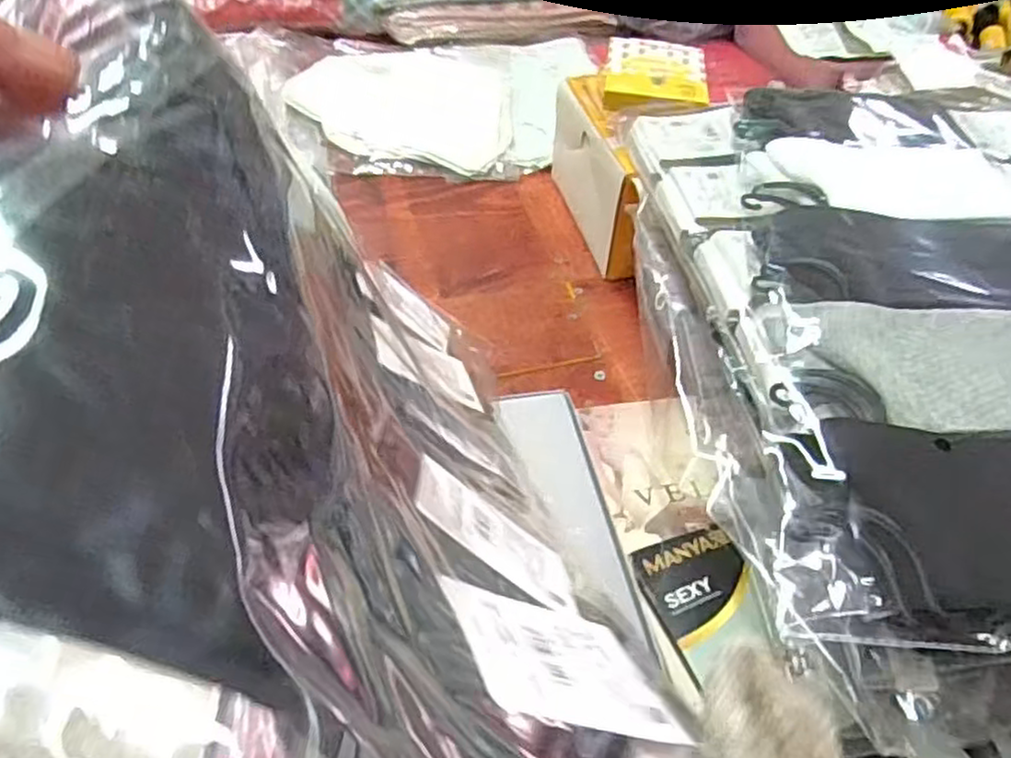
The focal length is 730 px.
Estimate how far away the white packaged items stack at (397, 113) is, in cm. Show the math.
Endpoints: (281, 87), (512, 128)
Real size ≈ 30.4 cm
Size in pixels = sqrt((512 - 281)^2 + (128 - 87)^2) = 235 px
Depth = focal length * real size / size in pixels = 730 * 30.4 / 235 = 94.4 cm
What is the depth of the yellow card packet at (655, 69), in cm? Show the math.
Endpoints: (601, 74), (707, 74)
Real size ≈ 10.3 cm
Size in pixels = 707 - 601 = 106 px
Depth = focal length * real size / size in pixels = 730 * 10.3 / 106 = 70.9 cm
